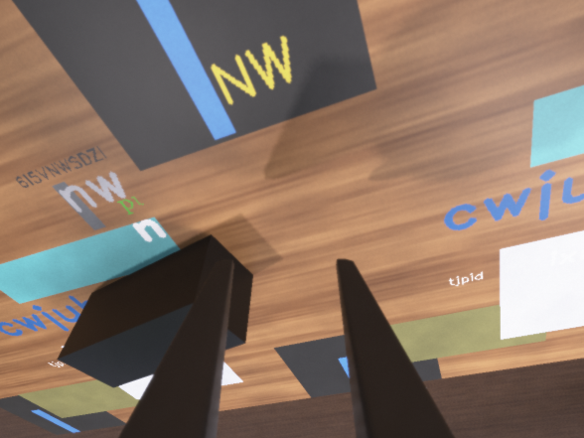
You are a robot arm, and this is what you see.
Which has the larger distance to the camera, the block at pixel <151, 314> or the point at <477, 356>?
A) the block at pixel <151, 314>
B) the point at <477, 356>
B
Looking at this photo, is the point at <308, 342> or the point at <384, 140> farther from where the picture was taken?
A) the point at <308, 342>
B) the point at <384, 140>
A
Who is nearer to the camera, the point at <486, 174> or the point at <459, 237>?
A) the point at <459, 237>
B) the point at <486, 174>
B
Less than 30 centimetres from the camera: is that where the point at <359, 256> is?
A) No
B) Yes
B
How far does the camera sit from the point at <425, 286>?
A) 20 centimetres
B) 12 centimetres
A
